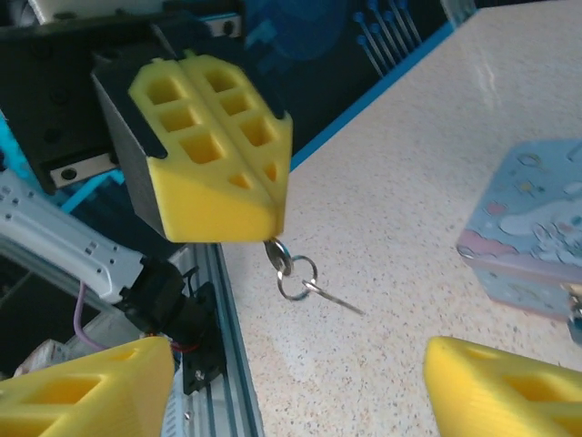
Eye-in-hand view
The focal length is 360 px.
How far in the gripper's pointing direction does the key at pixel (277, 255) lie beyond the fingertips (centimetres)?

Approximately 3.2 centimetres

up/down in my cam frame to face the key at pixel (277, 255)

Up

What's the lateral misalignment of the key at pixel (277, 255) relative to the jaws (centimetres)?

0.6 centimetres left

